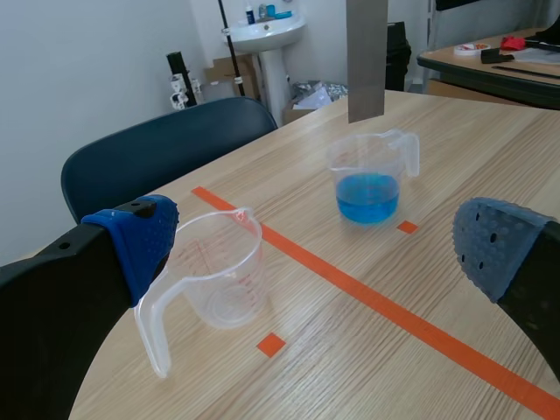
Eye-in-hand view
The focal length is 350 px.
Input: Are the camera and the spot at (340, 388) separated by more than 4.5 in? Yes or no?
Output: yes
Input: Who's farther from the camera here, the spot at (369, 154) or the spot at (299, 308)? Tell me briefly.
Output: My answer is the spot at (369, 154).
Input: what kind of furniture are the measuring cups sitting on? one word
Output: table
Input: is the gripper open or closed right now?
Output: it's open
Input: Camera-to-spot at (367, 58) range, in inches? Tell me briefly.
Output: Somewhere near 12.4 in.
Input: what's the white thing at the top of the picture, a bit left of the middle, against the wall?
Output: it's a white pedestal sink.
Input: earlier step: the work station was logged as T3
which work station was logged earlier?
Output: station T3
